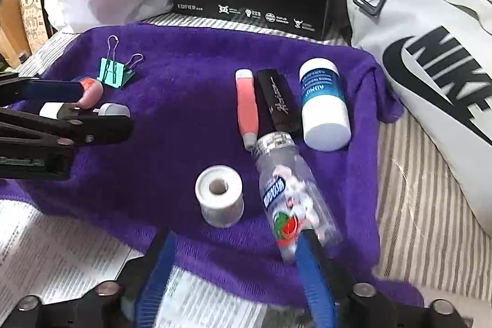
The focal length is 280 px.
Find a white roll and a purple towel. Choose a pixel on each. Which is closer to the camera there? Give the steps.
White roll: at (219, 187), depth ≈ 17.5 cm
Purple towel: at (134, 187), depth ≈ 20.5 cm
Compare the depths: 17.5 < 20.5
Closer: white roll
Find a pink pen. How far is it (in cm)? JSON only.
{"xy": [244, 76], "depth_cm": 24.7}
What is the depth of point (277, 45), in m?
0.248
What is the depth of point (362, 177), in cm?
16.8
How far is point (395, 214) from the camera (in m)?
0.185
